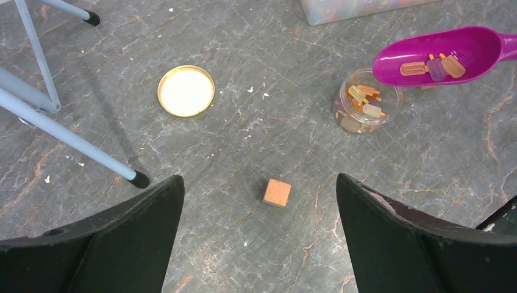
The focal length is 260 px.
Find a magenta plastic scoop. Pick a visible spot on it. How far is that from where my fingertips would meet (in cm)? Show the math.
Where the fingertips would meet: at (259, 180), depth ≈ 14.9 cm
Magenta plastic scoop: at (480, 47), depth ≈ 27.1 cm
Ahead = object depth - fingertip depth = 27.1 - 14.9 = 12.2 cm
Right of the fingertips ≈ 22.7 cm
Down from the fingertips ≈ -12.2 cm
Straight-line distance = √(ahead² + right² + down²) = √(12.2² + 22.7² + (-12.2)²) = 28.5 cm
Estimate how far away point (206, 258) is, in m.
0.35
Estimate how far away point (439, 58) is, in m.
0.30
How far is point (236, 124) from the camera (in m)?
0.40
